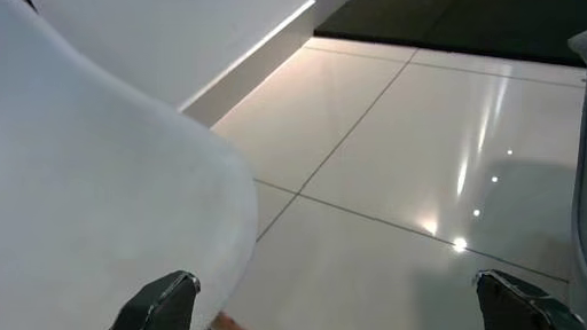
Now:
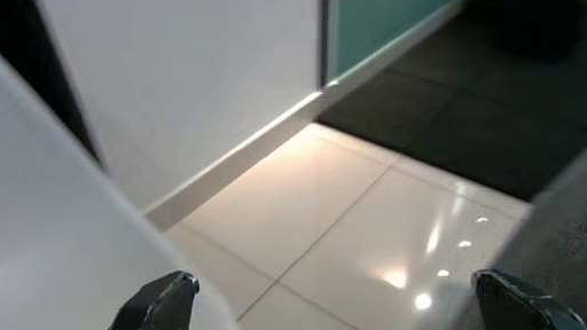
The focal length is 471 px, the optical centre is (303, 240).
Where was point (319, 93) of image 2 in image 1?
[312, 1]
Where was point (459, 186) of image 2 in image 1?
[489, 66]
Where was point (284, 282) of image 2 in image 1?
[306, 193]
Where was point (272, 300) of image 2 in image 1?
[295, 214]
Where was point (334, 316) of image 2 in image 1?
[367, 219]
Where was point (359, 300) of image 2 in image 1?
[393, 198]
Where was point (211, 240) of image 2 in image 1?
hidden
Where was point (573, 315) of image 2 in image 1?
on the gripper
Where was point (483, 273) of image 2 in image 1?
on the gripper
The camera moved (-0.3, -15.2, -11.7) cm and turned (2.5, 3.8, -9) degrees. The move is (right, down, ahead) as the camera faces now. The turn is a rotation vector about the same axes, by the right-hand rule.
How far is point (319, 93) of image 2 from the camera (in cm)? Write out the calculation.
Match in image 1: (312, 1)
Lens distortion: small
With the camera's turn undone = (312, 1) rotated by (-2.5, -3.8, 9) degrees = (316, 28)
Shift in y = 28 − 93 = -65 px
Pixels from centre = 28 − 240 = -212 px
Depth = (focal length × move down − pixels from centre × move ahead) ÷ shift = (471 × (-15.2) − (-212) × (-11.7)) ÷ (-65) = (-7159.2 − 2480.4) ÷ (-65) = -9639.6 ÷ (-65) = 148.3 cm
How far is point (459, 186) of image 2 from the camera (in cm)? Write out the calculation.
Match in image 1: (489, 66)
Lens distortion: small
With the camera's turn undone = (489, 66) rotated by (-2.5, -3.8, 9) degrees = (474, 120)
Shift in y = 120 − 186 = -66 px
Pixels from centre = 120 − 240 = -120 px
Depth = (focal length × move down − pixels from centre × move ahead) ÷ shift = (471 × (-15.2) − (-120) × (-11.7)) ÷ (-66) = (-7159.2 − 1404) ÷ (-66) = -8563.2 ÷ (-66) = 129.7 cm
